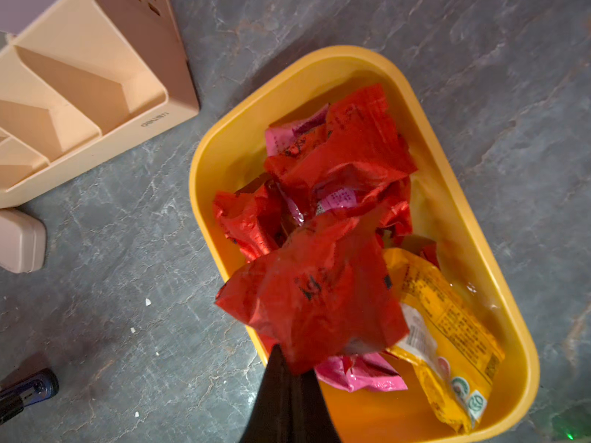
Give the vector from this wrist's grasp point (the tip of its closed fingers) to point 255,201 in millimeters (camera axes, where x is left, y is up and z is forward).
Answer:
(24, 62, 68)

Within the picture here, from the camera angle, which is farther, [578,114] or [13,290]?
[13,290]

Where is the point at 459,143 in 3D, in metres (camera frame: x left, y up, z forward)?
(-0.126, 0.056, 0.194)

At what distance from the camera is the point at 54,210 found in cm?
32.4

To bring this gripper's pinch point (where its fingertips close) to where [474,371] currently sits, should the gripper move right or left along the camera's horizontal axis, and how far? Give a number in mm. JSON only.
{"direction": "right", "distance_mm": 103}

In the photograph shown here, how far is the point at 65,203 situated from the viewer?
317 millimetres

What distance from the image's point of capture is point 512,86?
0.595ft

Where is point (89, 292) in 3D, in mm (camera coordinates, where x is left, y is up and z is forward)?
(279, -90, 328)

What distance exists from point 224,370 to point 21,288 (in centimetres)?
35.3

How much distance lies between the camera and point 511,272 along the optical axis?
19.7cm

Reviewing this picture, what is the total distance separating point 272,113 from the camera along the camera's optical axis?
186 millimetres

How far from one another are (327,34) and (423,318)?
0.697 ft

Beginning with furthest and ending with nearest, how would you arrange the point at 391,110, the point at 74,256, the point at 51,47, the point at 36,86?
1. the point at 74,256
2. the point at 36,86
3. the point at 51,47
4. the point at 391,110

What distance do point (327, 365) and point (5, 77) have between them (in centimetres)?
33.6

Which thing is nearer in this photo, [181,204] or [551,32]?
[551,32]

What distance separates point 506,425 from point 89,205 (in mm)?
435

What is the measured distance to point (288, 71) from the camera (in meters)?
0.156

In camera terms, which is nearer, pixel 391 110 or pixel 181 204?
pixel 391 110

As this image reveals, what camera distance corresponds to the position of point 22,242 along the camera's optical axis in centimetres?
30.9

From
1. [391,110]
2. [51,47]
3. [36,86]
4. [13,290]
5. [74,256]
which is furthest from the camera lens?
[13,290]

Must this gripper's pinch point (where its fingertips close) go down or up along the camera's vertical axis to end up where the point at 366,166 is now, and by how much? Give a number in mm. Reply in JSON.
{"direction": "up", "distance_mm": 78}

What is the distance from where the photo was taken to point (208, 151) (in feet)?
0.602

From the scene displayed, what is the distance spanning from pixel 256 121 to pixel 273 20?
0.101 metres

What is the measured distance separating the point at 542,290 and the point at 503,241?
1.70 inches

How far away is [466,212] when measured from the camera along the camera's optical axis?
5.56 inches

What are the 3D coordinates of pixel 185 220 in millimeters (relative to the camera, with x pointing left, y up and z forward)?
(122, 1, 272)

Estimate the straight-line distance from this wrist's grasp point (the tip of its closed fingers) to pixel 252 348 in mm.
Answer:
196
